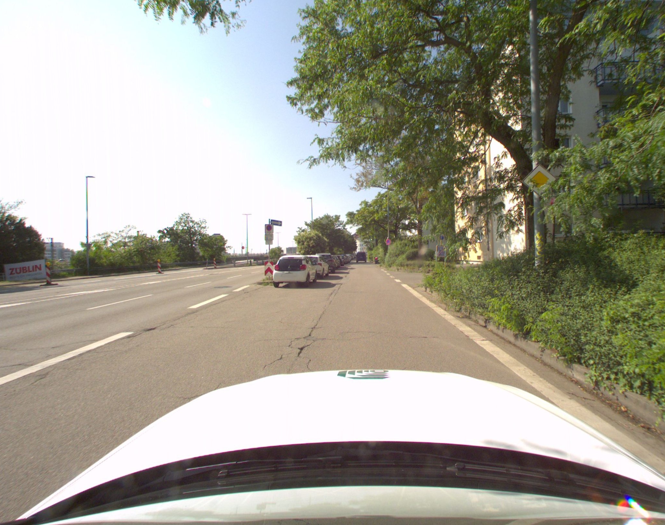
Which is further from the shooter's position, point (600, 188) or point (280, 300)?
point (280, 300)

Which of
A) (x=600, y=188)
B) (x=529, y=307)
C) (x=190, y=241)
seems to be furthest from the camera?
(x=190, y=241)

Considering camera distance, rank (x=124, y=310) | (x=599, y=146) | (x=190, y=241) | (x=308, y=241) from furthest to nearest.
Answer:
(x=190, y=241)
(x=308, y=241)
(x=124, y=310)
(x=599, y=146)

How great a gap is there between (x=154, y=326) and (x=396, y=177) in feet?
26.5

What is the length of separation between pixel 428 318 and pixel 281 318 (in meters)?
3.44

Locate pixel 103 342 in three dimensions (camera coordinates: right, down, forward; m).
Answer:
(-4.02, 1.39, 5.96)

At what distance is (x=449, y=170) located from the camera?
25.0ft

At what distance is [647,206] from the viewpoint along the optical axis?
1875 cm

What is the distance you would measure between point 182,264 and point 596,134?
60.9 meters

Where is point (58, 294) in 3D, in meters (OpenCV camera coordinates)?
(-11.60, 1.33, 14.50)

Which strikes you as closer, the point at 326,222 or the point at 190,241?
the point at 326,222

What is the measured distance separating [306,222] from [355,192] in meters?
27.6

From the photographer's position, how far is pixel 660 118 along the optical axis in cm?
216

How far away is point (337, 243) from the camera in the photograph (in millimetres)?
50410

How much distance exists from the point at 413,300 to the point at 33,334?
9.06 metres

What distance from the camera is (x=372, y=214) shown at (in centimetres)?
3735

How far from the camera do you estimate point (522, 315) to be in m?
4.75

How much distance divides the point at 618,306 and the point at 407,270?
2275cm

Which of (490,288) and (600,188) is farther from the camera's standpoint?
(490,288)

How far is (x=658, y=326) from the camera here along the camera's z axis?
2.63 m

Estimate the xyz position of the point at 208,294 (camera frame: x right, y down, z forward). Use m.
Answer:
(-4.86, 1.24, 12.97)

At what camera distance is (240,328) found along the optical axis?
6.77 meters

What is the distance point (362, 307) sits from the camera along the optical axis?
8.83 meters
